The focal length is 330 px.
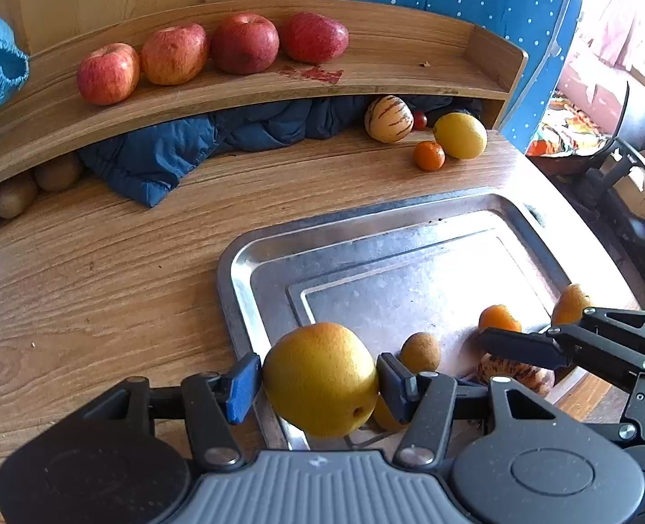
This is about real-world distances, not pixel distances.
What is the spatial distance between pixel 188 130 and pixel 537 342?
0.990 ft

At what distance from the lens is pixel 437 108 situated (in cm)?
37.8

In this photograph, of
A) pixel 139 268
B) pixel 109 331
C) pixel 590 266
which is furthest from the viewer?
pixel 590 266

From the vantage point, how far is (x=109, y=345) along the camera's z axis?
0.607 ft

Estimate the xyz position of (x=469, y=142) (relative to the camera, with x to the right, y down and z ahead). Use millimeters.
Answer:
(162, -134, 326)

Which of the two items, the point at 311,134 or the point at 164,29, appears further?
the point at 311,134

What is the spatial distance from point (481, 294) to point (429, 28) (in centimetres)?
36.9

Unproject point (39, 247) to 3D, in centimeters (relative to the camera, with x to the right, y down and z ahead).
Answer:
(-25.5, -1.7, 21.8)

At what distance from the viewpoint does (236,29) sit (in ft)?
0.79

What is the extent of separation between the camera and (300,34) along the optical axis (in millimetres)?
275

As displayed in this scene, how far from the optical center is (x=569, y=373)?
0.20m

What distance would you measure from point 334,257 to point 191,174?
15.8 cm

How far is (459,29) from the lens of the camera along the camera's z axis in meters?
0.37

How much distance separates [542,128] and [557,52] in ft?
3.50

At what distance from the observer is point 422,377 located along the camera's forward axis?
104mm

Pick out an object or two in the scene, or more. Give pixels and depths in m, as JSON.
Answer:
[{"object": "shelf", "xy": [406, 72], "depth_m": 0.336}, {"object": "wooden tabletop", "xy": [92, 273], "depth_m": 0.213}, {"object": "yellow pear", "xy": [320, 379], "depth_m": 0.120}]

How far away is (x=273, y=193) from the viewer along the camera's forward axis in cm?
28.3

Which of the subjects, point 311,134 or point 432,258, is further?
point 311,134
